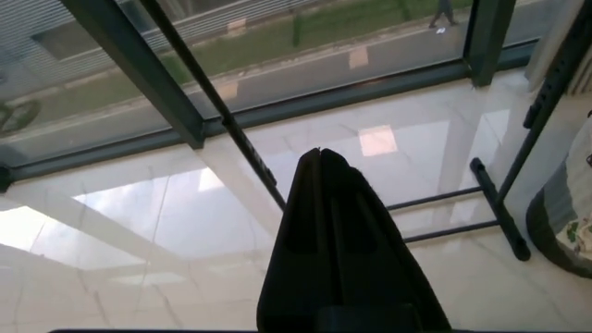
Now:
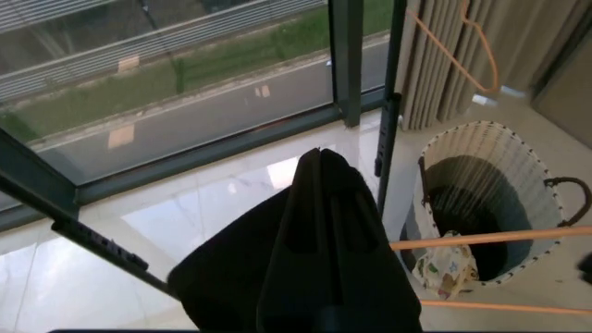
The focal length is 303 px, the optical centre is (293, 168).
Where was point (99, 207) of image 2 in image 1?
[220, 140]
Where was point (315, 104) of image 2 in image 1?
[440, 60]
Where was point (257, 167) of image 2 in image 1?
[369, 119]
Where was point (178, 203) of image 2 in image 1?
[288, 145]
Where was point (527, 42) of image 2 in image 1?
out of view
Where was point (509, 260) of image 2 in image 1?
out of view
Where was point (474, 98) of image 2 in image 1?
out of view
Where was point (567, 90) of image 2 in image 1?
out of view
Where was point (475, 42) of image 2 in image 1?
out of view
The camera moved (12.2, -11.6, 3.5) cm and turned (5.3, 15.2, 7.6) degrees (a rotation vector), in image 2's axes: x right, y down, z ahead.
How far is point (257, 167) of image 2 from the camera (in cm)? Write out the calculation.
Same point in image 1: (369, 119)
Lens distortion: small
Without the rotation = (369, 119) rotated by (-5.3, -15.2, -7.6) degrees = (282, 144)
Disparity in x = 282 − 257 = 25 px
Pixels from centre = 282 − 293 = -11 px
Depth = (focal length × move right − pixels from centre × move ahead) / disparity = (303 × 12.2 − (-11) × 3.5) / 25 = (3696.6 − (-38.5)) / 25 = 3735.1 / 25 = 149.4 cm
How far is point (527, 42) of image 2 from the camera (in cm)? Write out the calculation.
Same point in image 1: out of view, so can't triangulate
Estimated depth ≈ 132.4 cm
